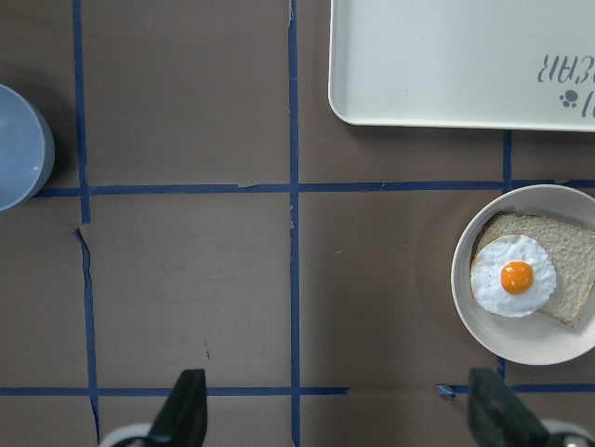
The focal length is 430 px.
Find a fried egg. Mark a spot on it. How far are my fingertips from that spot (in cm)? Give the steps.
Where the fingertips would meet: at (333, 380), depth ≈ 16.0 cm
Fried egg: at (513, 272), depth ≈ 46.6 cm
Ahead = object depth - fingertip depth = 46.6 - 16.0 = 30.6 cm
Right of the fingertips ≈ 21.8 cm
Down from the fingertips ≈ -0.7 cm
Distance = √(ahead² + right² + down²) = √(30.6² + 21.8² + (-0.7)²) = 37.6 cm
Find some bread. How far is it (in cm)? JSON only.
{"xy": [569, 244], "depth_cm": 47.7}
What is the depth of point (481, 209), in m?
0.496
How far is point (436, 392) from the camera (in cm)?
51.1
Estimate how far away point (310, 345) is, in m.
0.509
